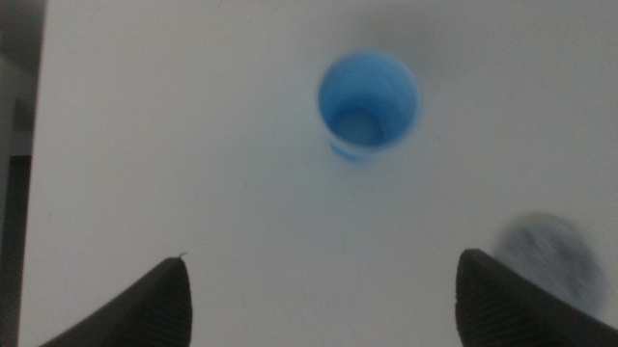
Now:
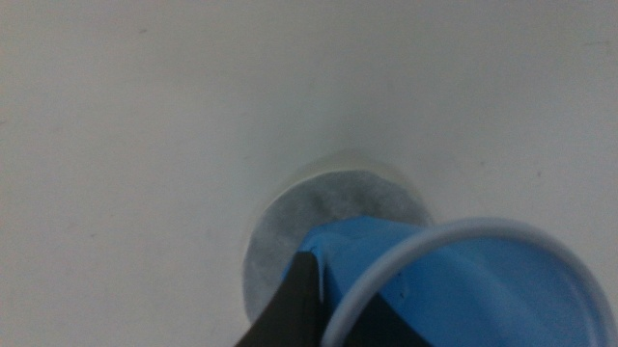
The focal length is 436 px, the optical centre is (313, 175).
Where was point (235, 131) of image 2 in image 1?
[487, 196]
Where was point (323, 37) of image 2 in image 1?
[538, 151]
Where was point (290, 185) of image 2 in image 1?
[516, 229]
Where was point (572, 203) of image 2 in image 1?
out of view
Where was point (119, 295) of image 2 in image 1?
[421, 274]
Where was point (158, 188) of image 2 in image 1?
[446, 221]
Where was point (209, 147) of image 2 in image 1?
[473, 203]
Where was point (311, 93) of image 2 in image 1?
[530, 180]
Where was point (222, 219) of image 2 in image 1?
[478, 242]
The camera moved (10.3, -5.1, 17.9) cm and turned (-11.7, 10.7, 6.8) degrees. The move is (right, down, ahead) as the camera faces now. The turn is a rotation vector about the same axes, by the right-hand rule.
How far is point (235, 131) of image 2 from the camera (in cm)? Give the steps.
Match in image 1: (487, 196)
Lens distortion: small
Without the rotation = (487, 196) rotated by (11.7, -10.7, -6.8) degrees = (396, 92)
Parallax in x = 396 - 235 = 161 px
Pixels from centre = 396 - 313 = 83 px
Depth = (focal length · move right - pixels from centre · move ahead) / parallax = (436 · 10.3 - 83 · 17.9) / 161 = (4490.8 - 1485.7) / 161 = 3005.1 / 161 = 18.7 cm
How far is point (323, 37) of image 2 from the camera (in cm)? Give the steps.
Match in image 1: (538, 151)
Lens distortion: small
Without the rotation = (538, 151) rotated by (11.7, -10.7, -6.8) degrees = (440, 43)
Parallax in x = 440 - 323 = 117 px
Pixels from centre = 440 - 313 = 127 px
Depth = (focal length · move right - pixels from centre · move ahead) / parallax = (436 · 10.3 - 127 · 17.9) / 117 = (4490.8 - 2273.3) / 117 = 2217.5 / 117 = 19.0 cm
